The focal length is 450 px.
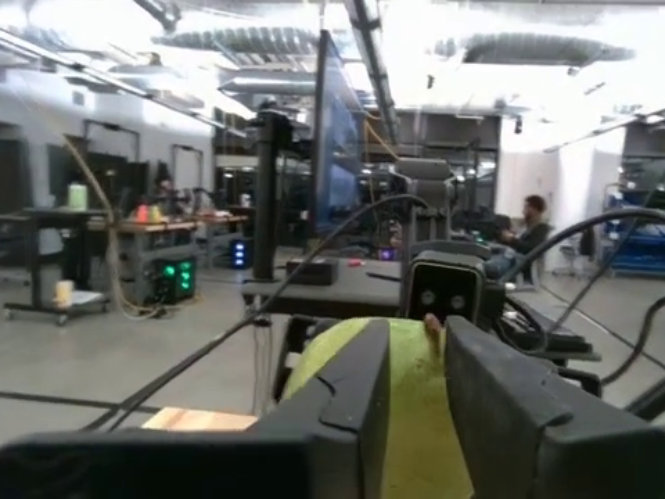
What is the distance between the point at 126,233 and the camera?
4477 mm

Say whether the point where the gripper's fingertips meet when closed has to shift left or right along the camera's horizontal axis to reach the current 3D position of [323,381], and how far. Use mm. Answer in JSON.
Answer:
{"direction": "left", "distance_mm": 21}

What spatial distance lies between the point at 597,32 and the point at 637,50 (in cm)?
49.6

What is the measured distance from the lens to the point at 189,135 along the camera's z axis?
5.795 metres

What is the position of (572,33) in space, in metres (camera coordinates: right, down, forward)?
(1.957, -1.758, 3.482)

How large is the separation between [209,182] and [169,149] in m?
0.605

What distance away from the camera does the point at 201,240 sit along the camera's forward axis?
5841 millimetres

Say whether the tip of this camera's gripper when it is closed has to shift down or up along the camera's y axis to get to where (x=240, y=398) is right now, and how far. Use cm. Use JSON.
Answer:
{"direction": "down", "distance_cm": 85.6}

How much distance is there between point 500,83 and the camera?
467.6cm

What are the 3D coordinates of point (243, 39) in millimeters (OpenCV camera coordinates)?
(-823, -1959, 4273)

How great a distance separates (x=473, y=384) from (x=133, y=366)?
337.4cm

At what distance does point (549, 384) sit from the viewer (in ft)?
0.217

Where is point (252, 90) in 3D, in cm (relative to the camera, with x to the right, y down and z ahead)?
(-90.8, -183.6, 529.9)

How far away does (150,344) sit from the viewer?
3500 millimetres

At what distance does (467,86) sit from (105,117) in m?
4.125

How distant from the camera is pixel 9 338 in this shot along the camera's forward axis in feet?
11.506

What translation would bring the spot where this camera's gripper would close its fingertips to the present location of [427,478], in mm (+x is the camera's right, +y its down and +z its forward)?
(5, 40, 6)

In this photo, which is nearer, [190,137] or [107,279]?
[107,279]

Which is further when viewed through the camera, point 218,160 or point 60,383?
point 218,160

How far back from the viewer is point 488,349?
0.082m

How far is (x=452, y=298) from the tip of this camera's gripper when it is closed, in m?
0.174

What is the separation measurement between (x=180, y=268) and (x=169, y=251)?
0.702ft

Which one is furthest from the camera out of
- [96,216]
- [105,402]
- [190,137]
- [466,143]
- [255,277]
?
[190,137]

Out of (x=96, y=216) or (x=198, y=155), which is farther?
(x=198, y=155)

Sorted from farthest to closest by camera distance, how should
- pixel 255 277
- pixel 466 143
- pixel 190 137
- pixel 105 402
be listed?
pixel 190 137 → pixel 466 143 → pixel 105 402 → pixel 255 277

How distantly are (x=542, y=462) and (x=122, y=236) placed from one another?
191.59 inches

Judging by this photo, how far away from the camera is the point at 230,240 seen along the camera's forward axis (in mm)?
6106
